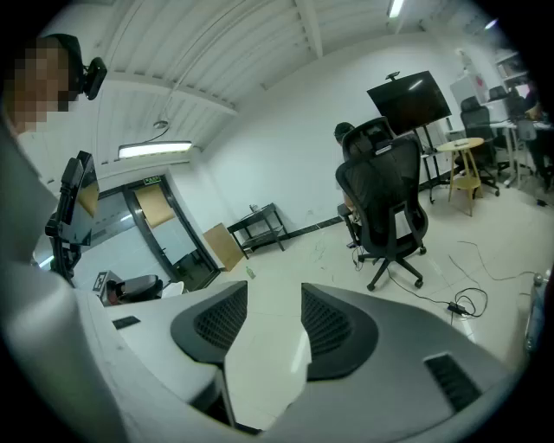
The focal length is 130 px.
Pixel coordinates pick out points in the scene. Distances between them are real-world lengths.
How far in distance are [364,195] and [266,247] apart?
8.492ft

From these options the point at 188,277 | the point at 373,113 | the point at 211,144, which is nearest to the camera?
the point at 373,113

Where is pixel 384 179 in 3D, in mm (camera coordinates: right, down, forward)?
(574, -211, 550)

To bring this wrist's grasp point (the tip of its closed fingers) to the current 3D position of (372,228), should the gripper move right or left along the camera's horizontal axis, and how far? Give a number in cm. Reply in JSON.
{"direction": "right", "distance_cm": 62.6}

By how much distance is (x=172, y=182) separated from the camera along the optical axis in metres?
2.31

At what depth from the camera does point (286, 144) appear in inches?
79.43

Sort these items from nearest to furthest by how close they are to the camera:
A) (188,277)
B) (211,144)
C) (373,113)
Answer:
(373,113) → (188,277) → (211,144)

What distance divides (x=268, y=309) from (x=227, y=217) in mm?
2193

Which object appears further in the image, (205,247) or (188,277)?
(205,247)

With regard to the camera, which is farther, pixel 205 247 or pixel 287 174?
pixel 205 247

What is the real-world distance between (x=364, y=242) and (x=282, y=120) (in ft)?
7.07

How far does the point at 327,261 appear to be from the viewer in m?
1.50

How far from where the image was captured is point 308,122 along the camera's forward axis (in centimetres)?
174.3

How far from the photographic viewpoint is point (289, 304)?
3.854 ft

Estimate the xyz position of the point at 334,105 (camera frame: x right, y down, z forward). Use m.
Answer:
(0.900, -1.735, 1.494)

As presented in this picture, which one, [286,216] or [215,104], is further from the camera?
[286,216]

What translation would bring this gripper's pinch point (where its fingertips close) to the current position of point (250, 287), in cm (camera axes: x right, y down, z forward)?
(-35.0, 94.3, 166.7)

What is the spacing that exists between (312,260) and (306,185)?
1240 millimetres

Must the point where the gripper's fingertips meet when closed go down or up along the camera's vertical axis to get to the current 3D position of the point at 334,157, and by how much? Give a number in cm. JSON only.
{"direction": "up", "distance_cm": 102.9}

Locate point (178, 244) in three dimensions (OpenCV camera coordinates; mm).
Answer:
(-1959, 503, 2292)

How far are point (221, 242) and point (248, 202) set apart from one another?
1068mm

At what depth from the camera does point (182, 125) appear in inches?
67.17

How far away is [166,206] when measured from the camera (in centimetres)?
228.1

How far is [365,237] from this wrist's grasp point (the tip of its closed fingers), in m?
0.88

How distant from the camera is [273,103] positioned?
177.4 centimetres

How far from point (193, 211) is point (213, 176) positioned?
95.4 cm

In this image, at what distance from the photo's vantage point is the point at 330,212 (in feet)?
7.32
